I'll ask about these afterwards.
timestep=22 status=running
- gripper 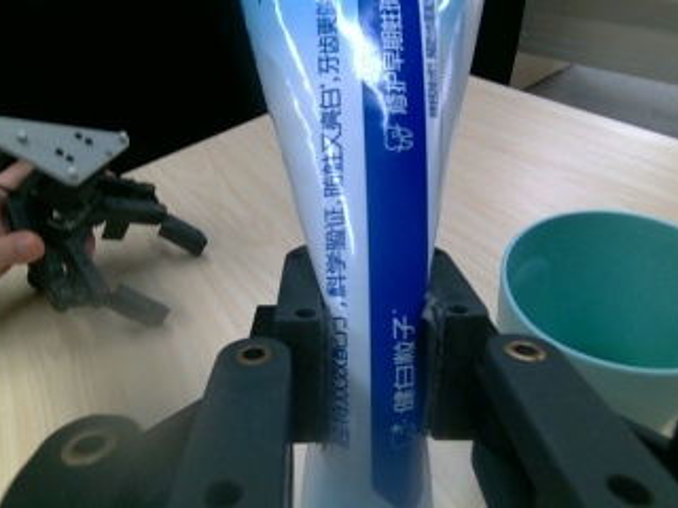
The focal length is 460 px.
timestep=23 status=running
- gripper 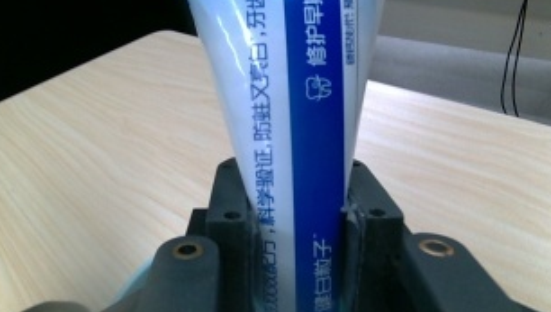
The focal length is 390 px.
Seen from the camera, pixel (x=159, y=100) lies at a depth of 40.9 centimetres.
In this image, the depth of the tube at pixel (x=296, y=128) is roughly 8.1 centimetres.
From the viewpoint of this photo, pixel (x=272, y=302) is 8.7 centimetres away.
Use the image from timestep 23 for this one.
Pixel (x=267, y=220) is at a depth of 8.5 centimetres.
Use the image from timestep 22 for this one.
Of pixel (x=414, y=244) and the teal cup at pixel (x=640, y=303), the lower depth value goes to pixel (x=414, y=244).
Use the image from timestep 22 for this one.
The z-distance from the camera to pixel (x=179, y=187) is 49.1 centimetres.
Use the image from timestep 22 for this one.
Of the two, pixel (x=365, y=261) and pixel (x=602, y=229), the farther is pixel (x=602, y=229).
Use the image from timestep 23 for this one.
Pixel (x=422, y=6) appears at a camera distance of 132.5 centimetres.
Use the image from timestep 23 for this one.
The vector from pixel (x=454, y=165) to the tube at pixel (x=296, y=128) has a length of 23.5 centimetres.
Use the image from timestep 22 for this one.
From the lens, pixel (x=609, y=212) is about 21.0 centimetres away.
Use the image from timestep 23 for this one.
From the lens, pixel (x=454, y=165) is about 28.2 centimetres away.
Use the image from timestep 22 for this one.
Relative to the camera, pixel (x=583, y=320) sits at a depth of 24.1 centimetres.
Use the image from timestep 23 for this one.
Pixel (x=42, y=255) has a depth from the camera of 25.3 centimetres.
